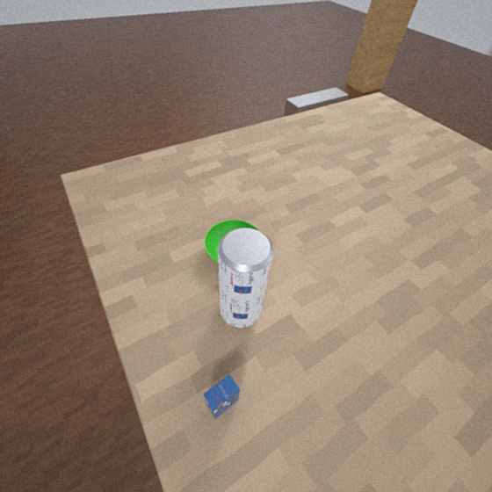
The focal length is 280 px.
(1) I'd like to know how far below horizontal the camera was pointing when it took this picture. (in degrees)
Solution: 51°
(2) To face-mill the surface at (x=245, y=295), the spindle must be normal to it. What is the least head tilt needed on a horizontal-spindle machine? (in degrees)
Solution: 0°
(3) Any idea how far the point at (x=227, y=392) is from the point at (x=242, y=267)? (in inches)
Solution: 5 inches
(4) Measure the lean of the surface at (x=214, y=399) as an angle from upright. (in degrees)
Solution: 90°
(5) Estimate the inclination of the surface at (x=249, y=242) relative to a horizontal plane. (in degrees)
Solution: 0°
